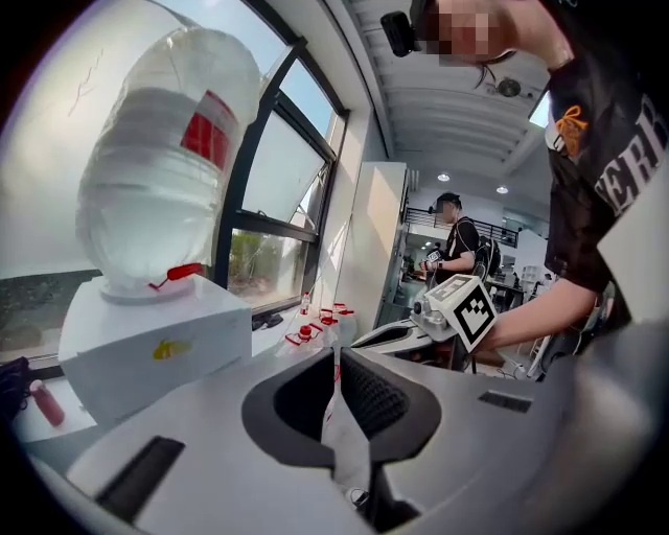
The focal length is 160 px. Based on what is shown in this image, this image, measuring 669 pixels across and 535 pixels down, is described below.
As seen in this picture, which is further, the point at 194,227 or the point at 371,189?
the point at 371,189

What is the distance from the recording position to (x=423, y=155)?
205.9 cm

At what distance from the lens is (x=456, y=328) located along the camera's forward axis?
0.144 m

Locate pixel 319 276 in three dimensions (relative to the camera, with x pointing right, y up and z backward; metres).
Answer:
(-0.171, -0.058, -1.563)

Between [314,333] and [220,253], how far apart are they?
2.249ft

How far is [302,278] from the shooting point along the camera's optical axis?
5.317ft

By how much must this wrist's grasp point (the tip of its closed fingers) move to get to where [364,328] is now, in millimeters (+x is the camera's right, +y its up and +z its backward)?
(246, -479, -1274)

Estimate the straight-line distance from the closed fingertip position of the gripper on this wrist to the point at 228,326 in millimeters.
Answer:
229

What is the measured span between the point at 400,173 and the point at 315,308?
1408 mm

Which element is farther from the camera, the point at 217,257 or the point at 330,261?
the point at 330,261

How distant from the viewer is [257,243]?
1.048 m

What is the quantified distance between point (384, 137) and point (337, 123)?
843mm

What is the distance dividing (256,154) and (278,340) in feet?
3.786

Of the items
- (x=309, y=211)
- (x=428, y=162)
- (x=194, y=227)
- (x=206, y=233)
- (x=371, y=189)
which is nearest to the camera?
(x=194, y=227)

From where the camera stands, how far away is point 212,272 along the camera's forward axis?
2.258ft

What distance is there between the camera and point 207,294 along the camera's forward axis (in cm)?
25.4

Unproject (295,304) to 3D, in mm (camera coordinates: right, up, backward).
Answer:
(-393, -325, -1459)

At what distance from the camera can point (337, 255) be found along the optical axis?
4.845 ft

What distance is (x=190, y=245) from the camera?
201 mm

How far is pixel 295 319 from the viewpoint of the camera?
1117 millimetres

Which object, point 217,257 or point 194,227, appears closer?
point 194,227

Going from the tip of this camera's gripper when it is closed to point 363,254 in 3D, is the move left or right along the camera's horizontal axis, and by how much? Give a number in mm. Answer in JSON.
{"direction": "right", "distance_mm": 227}

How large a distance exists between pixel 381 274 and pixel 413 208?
6.536 meters

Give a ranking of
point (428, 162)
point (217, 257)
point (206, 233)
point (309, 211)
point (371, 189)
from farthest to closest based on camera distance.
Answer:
point (428, 162), point (309, 211), point (371, 189), point (217, 257), point (206, 233)

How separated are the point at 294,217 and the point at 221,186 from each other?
1.152 meters

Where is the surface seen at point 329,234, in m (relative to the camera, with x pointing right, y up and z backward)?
(-0.065, 0.349, -1.502)

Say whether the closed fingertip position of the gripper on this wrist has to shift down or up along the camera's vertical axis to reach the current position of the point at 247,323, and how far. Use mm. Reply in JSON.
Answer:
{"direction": "down", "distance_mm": 48}
